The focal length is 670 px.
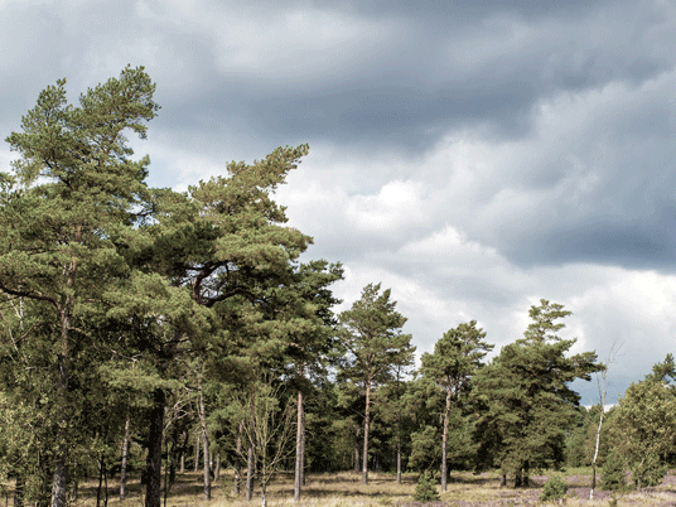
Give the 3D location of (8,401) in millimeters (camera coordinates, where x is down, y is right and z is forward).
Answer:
(4191, -8991, 19050)

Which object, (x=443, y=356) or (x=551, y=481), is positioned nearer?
(x=551, y=481)

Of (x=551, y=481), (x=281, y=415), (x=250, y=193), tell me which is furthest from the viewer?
(x=281, y=415)

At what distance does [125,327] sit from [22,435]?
430 centimetres

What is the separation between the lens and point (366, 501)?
36290 mm

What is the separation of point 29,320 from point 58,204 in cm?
425

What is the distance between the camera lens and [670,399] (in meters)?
44.8

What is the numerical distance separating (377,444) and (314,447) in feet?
56.9

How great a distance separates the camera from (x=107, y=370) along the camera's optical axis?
19733 mm

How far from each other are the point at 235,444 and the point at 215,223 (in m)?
30.4

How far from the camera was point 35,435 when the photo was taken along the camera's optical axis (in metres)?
19.3

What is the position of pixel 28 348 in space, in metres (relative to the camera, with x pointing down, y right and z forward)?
(2.89, -8.91, 20.22)

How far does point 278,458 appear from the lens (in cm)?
2915

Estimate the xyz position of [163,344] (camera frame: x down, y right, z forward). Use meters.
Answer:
(2.94, -5.32, 21.18)

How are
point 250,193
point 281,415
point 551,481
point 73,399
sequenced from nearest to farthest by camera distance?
1. point 73,399
2. point 250,193
3. point 551,481
4. point 281,415

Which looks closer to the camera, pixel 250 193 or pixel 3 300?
pixel 3 300

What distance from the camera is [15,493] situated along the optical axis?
71.3ft

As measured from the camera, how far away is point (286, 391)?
4672 cm

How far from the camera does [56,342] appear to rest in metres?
20.8

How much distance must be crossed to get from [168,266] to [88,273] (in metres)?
2.49

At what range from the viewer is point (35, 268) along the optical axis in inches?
744

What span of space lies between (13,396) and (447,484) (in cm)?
3831

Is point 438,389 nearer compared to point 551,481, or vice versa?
point 551,481
